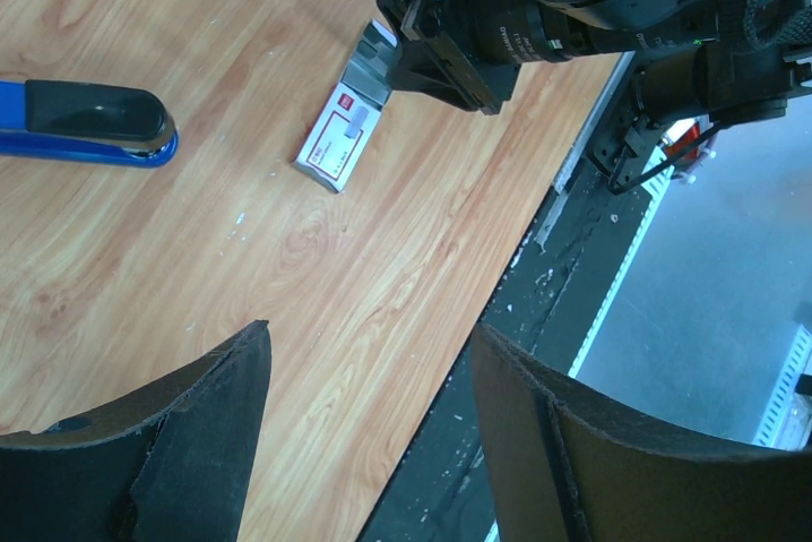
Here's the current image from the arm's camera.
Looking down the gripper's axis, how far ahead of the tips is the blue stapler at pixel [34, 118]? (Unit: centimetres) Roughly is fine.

13 cm

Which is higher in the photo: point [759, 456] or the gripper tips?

the gripper tips

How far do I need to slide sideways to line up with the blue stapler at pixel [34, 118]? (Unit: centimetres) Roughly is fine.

left 16 cm

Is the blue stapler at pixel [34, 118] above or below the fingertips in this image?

above

